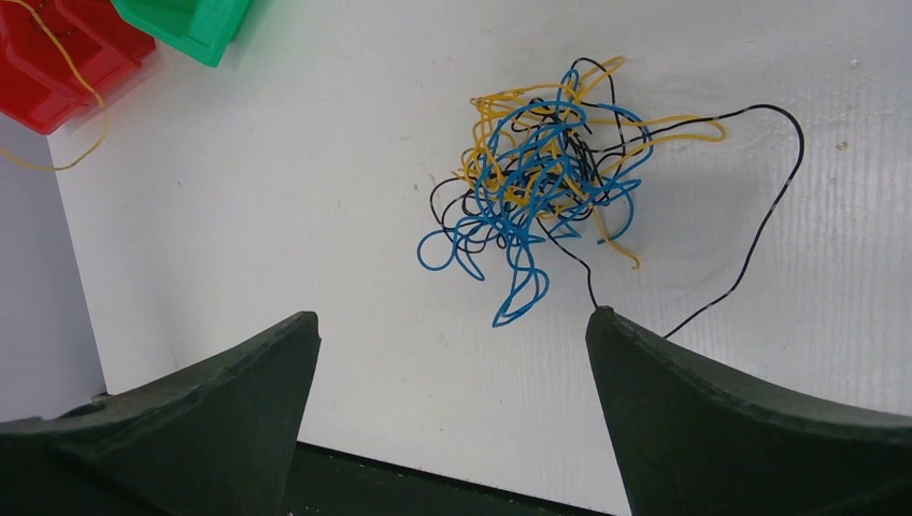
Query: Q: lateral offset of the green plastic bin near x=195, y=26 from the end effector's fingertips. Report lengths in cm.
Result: 20.5 to the left
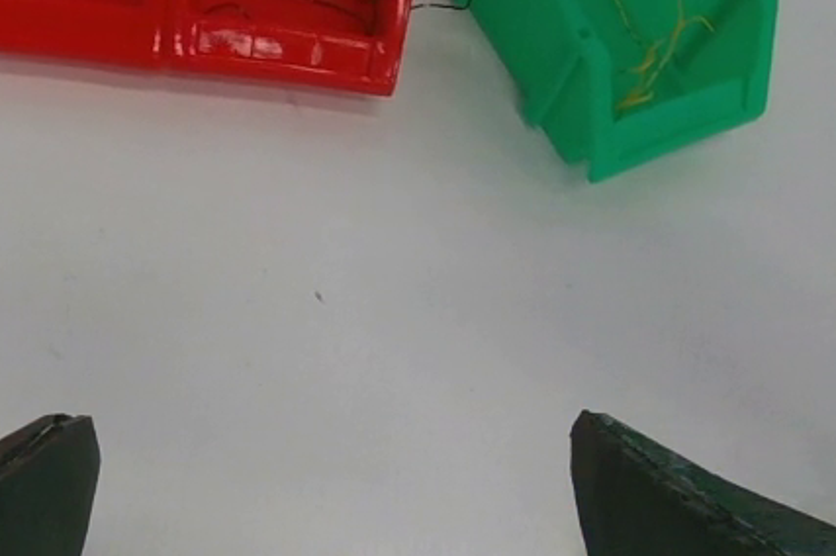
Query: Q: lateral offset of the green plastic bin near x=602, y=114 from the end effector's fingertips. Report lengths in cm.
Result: 13.1 to the right
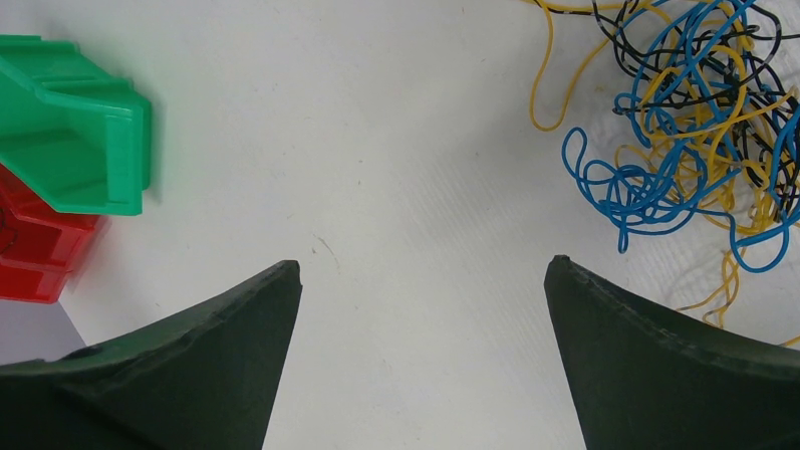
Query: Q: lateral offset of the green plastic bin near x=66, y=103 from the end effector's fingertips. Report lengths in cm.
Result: 30.3 to the left
